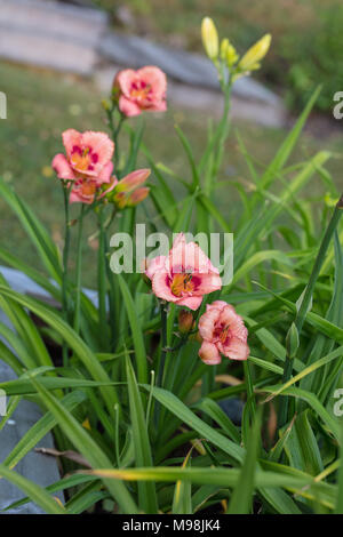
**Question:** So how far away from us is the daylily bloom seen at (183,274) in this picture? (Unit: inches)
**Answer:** 39.2 inches.

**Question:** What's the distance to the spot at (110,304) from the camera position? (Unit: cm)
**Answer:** 130.2 centimeters.

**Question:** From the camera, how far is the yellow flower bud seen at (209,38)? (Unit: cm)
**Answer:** 139.4 centimeters.

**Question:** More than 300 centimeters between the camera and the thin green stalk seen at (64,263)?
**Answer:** No.

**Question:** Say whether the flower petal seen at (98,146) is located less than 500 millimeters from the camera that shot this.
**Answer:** No.

